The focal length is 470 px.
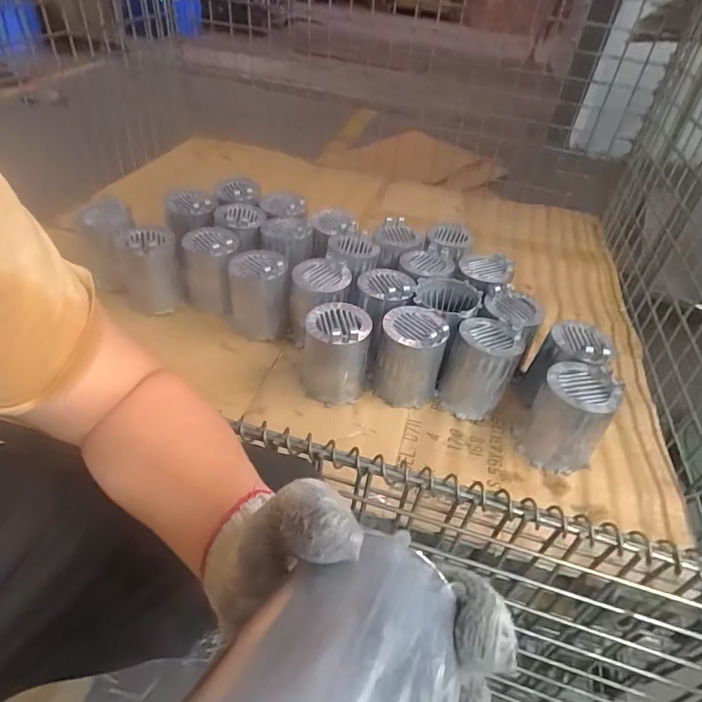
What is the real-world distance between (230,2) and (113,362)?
0.99 meters

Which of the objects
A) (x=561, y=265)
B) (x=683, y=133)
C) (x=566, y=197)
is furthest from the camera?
(x=566, y=197)

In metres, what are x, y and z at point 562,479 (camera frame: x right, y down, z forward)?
(0.265, 0.160, 0.590)

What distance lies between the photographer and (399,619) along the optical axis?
0.17m

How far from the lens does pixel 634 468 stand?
0.60m

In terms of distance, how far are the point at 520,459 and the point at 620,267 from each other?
0.60m

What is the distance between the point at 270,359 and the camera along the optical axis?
2.331 feet

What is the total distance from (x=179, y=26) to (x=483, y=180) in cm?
177.8

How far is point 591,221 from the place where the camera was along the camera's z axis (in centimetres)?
111.0

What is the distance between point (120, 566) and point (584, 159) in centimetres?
128.1

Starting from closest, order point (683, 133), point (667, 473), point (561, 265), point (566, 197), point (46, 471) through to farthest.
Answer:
point (46, 471)
point (667, 473)
point (683, 133)
point (561, 265)
point (566, 197)

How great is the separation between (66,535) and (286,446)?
0.20 metres

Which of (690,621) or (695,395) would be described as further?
(695,395)

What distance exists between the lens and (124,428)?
14.75 inches

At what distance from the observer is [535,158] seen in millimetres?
1289

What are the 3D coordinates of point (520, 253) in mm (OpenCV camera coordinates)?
(374, -214, 1040)

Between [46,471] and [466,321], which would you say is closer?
[46,471]

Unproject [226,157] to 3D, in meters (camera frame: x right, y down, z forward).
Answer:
(-0.329, -0.511, 1.247)

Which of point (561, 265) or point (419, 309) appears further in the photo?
point (561, 265)

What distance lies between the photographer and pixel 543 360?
653 millimetres

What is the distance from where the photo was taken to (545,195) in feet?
4.27

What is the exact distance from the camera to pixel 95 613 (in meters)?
0.37

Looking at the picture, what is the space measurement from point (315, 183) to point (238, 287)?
0.73 metres
